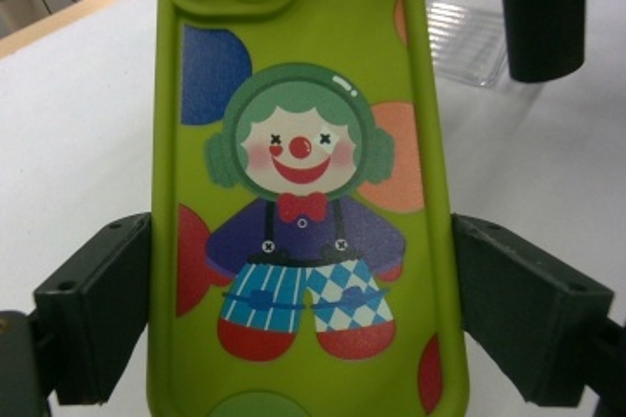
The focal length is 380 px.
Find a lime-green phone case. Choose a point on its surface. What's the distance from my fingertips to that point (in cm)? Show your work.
Where the fingertips would meet: pixel (300, 233), depth ~ 11.4 cm
Lime-green phone case: pixel (305, 303), depth ~ 8.8 cm
Ahead = object depth - fingertip depth = 8.8 - 11.4 = -2.6 cm
Right of the fingertips ~ -0.1 cm
Down from the fingertips ~ 1.5 cm
Total distance = sqrt(ahead**2 + right**2 + down**2) = sqrt((-2.6)**2 + (-0.1)**2 + 1.5**2) = 3.0 cm
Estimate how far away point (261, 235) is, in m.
0.091
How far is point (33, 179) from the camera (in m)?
0.232
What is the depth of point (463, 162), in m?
0.211
